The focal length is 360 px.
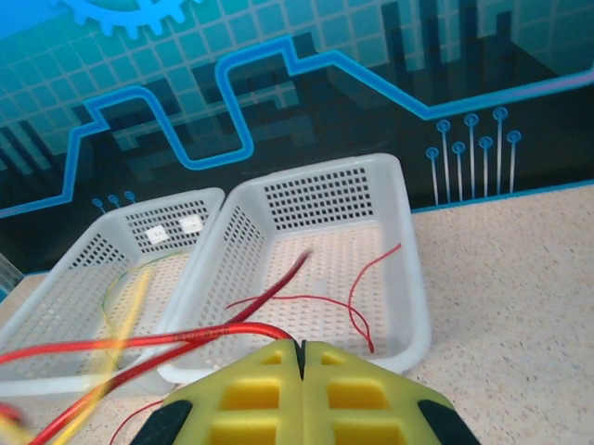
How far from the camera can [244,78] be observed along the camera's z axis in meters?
0.501

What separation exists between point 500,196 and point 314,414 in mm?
590

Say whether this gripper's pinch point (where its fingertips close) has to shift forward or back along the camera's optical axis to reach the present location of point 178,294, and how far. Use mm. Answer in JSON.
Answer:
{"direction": "forward", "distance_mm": 331}

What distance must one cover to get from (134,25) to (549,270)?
1.985 feet

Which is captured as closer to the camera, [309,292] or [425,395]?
[425,395]

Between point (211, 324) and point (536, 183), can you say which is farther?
point (536, 183)

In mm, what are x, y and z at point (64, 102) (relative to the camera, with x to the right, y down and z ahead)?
(-360, -191, 554)

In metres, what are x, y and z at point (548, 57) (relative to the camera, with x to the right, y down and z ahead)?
(0.305, -0.206, 0.439)

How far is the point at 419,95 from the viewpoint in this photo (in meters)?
0.487

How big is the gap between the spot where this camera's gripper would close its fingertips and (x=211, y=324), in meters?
0.363

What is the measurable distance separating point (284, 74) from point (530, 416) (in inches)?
18.48

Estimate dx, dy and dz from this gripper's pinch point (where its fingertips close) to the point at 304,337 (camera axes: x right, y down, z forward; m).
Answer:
(0.007, 0.102, 0.351)

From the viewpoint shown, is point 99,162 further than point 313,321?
Yes

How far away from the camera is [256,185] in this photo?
587 mm

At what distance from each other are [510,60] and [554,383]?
0.370 metres

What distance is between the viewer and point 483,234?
1.631ft

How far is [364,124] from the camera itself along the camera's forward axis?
1.712ft

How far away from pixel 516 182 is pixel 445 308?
0.258 m

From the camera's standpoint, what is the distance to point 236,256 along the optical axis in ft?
1.716

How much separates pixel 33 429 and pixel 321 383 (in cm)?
57.5

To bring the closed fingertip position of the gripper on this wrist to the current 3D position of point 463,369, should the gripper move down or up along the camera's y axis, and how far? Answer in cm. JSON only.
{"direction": "down", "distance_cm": 11.1}

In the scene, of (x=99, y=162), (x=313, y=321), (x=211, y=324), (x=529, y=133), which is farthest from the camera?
(x=99, y=162)

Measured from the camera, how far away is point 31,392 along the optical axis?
377 millimetres

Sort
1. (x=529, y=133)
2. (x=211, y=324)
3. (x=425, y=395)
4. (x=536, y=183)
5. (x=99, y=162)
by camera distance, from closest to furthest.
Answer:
1. (x=425, y=395)
2. (x=211, y=324)
3. (x=529, y=133)
4. (x=536, y=183)
5. (x=99, y=162)

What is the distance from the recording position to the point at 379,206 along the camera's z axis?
562mm

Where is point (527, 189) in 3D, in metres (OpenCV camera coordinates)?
(0.351, -0.056, 0.552)

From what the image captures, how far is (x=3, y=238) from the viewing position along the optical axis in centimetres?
76.8
